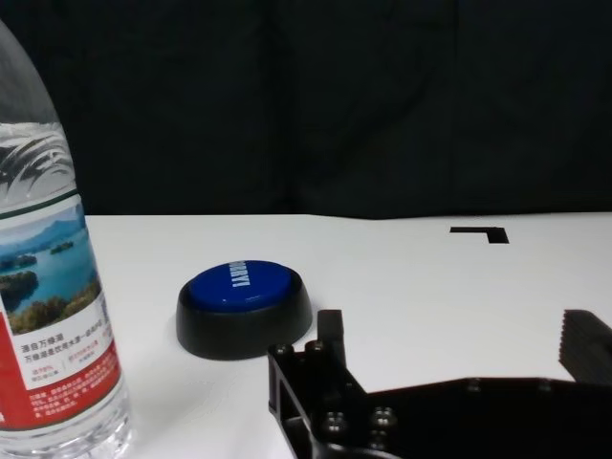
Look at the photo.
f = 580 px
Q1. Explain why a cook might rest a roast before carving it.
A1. Resting helps the meat hold on to its juices when it is cut.

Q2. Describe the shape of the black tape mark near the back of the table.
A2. Like a bent, angular L

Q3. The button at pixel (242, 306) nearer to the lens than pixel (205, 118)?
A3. yes

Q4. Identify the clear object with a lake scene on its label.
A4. It is a plastic water bottle.

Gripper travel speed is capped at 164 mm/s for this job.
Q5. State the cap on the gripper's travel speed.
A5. 164 mm/s

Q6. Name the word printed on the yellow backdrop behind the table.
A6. The backdrop is black, with no visible word.

